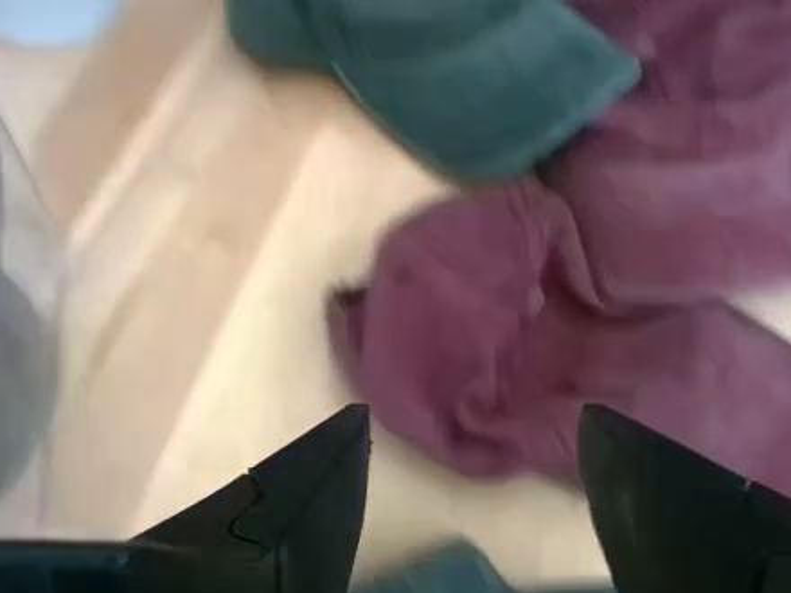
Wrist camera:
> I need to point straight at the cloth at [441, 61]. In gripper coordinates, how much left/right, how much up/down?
0.8 cm right, 8.7 cm up.
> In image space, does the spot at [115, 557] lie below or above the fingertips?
Below.
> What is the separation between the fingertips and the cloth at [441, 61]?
28.8 cm.
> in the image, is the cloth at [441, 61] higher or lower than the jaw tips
Higher.
